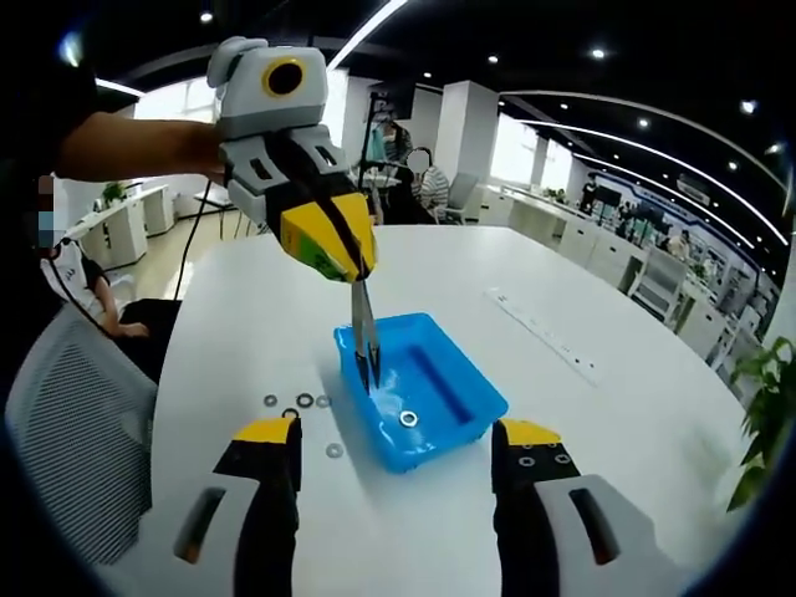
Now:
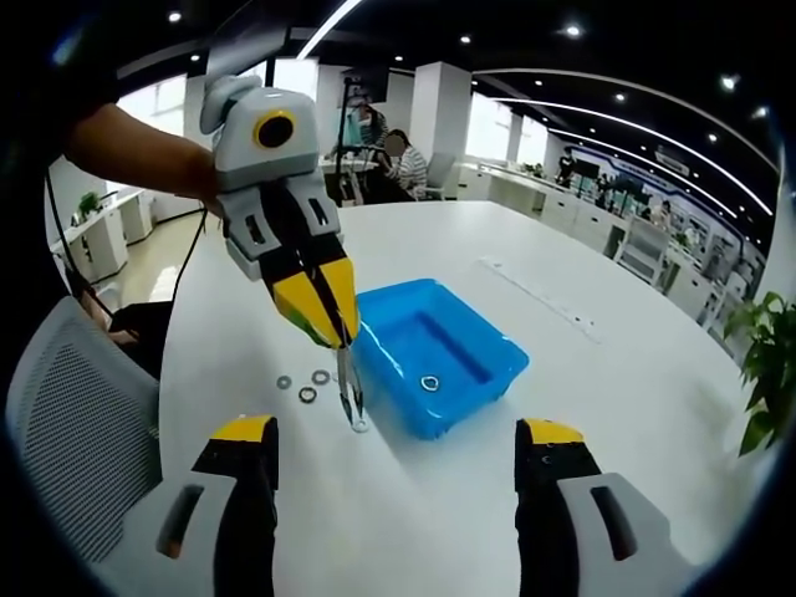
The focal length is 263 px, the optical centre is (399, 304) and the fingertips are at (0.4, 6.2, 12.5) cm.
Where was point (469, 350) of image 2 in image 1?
[454, 388]
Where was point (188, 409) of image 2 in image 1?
[182, 421]
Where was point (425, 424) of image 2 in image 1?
[397, 459]
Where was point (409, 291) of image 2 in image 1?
[404, 324]
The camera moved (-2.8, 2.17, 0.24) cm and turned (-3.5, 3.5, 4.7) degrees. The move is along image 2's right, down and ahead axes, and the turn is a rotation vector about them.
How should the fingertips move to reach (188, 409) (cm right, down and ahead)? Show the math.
In image 1: (182, 421)
Lens distortion: too large to triangulate
Depth by eye ≈ 18.5 cm
Right of the camera ≈ -21.3 cm
Down from the camera ≈ 10.6 cm
From the fingertips = (right, down, depth) - fingertips = (-21.3, 10.6, 18.5) - (0.4, 6.2, 12.5) = (-21.7, 4.4, 6.0) cm
Would the fingertips close on that exact spot? no
